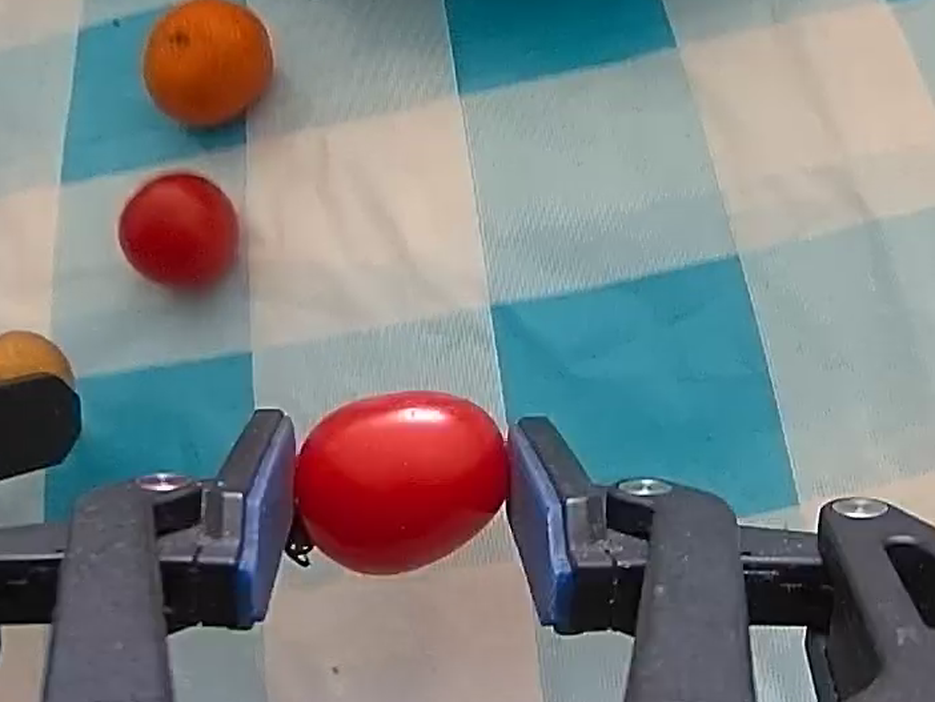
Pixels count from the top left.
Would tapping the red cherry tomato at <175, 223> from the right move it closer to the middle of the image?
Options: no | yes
no
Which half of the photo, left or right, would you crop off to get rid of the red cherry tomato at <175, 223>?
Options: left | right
left
